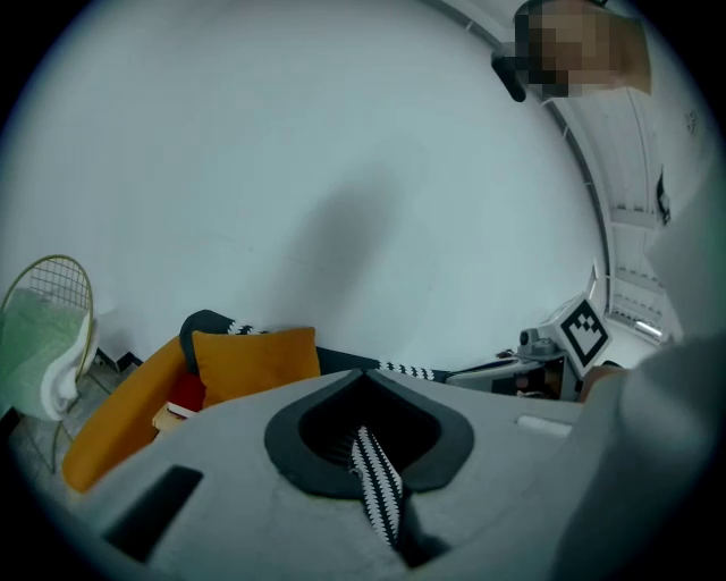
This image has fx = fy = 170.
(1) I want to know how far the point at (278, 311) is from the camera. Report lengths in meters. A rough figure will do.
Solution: 0.59
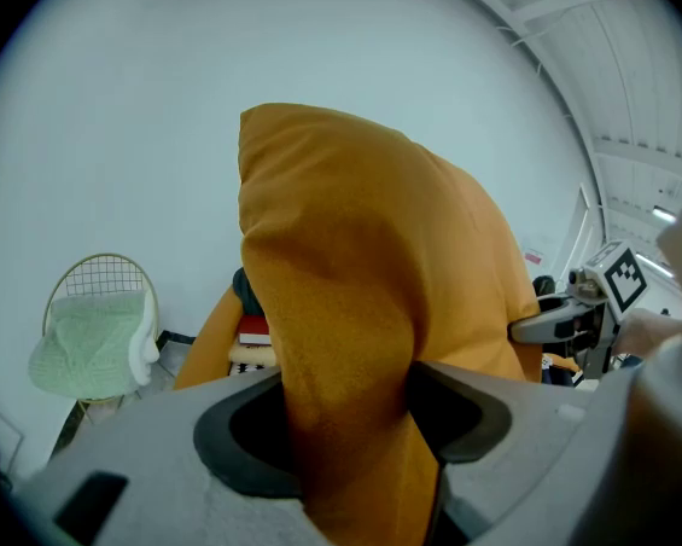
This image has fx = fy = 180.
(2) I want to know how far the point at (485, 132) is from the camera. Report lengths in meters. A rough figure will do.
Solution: 0.78
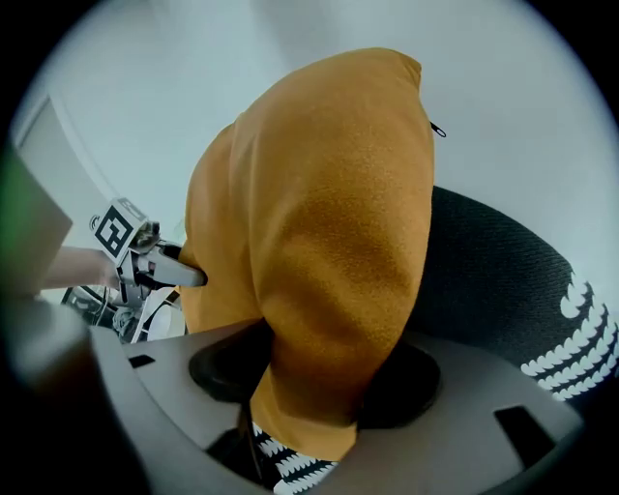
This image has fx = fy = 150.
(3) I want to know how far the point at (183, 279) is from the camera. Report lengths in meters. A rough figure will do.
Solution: 0.16
